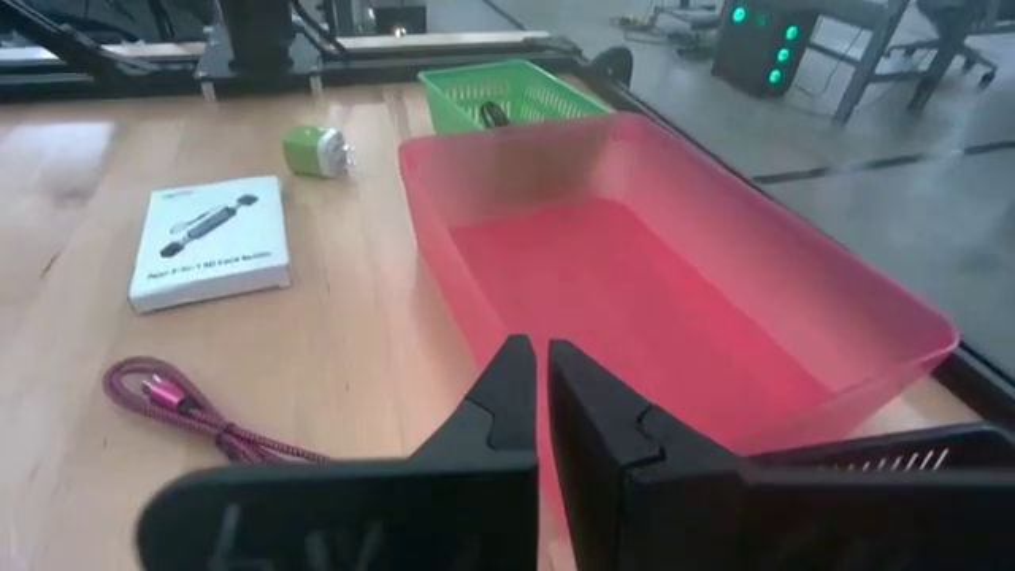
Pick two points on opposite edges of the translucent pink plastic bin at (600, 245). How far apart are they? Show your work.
True size ≈ 27.0 cm
Opposite edges: (406, 186), (932, 367)
Apparent size = √((932 − 406)² + (367 − 186)²) = 556 px
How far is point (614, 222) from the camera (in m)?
0.387
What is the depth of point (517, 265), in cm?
34.3
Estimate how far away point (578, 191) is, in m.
0.403
